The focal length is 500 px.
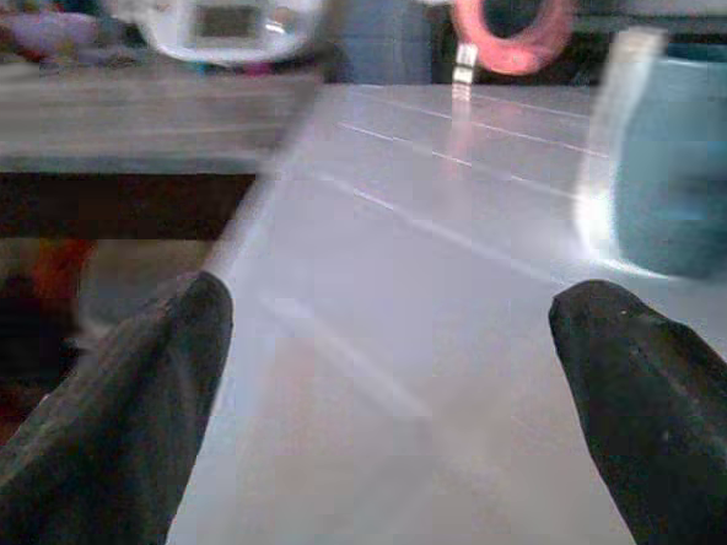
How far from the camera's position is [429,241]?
0.267m

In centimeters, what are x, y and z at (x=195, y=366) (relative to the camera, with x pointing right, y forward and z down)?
(-2.7, 7.9, 1.5)

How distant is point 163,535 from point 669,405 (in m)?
0.073

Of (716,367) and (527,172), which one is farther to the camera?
(527,172)

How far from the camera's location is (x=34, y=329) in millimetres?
893

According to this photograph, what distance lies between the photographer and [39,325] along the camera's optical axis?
2.926 ft

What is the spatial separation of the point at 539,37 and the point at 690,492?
65.5cm

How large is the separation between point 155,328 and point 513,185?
0.999 feet

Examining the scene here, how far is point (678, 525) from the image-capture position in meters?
0.065

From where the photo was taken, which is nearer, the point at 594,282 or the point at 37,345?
the point at 594,282

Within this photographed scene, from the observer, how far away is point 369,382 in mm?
166

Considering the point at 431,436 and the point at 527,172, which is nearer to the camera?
the point at 431,436

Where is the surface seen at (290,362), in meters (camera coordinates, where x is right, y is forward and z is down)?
(-0.026, 0.177, 0.032)

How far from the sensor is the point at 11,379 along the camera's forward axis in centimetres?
89.6

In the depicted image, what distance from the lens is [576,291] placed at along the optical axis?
9.6 centimetres

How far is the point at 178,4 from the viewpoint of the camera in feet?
2.424

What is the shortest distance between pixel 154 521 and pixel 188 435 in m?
0.013

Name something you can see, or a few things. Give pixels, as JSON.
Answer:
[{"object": "teal cup", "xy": [687, 168]}]
